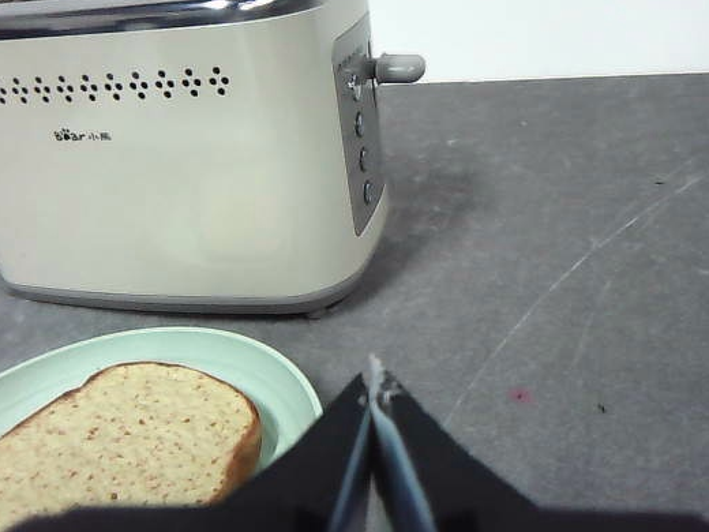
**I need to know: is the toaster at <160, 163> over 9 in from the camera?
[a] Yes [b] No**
a

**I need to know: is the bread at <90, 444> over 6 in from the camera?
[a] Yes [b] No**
a

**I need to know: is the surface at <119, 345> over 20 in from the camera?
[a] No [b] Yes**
a

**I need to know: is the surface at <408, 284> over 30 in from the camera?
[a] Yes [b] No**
b

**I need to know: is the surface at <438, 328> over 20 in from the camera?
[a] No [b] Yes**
a

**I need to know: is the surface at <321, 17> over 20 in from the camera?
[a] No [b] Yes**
a

